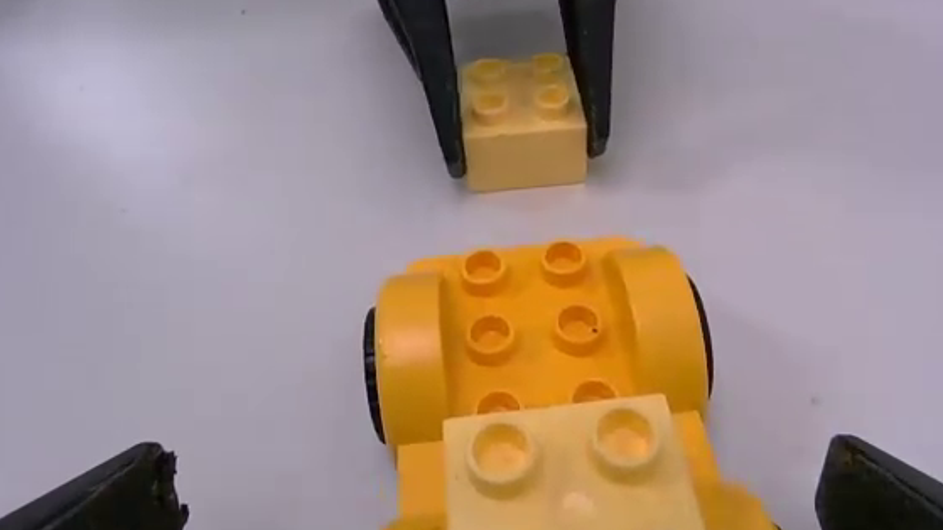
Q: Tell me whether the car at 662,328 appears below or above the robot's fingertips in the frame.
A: above
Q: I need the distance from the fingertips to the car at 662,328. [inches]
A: about 1.5 in
